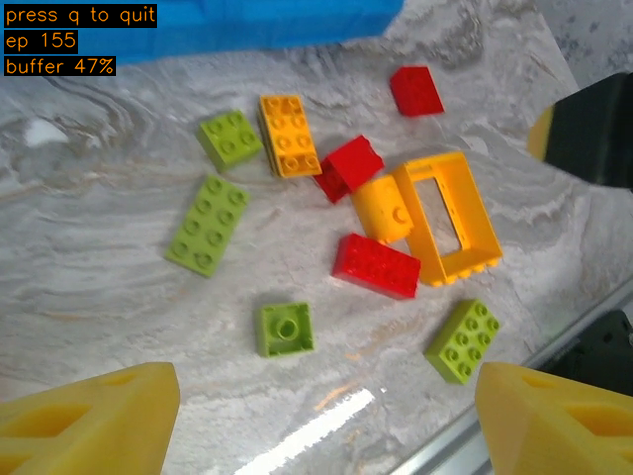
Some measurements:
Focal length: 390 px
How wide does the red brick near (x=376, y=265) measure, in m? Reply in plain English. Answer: Maybe 0.034 m.
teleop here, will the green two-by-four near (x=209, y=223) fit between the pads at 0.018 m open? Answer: no
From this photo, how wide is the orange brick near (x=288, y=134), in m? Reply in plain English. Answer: That'd be about 0.035 m.
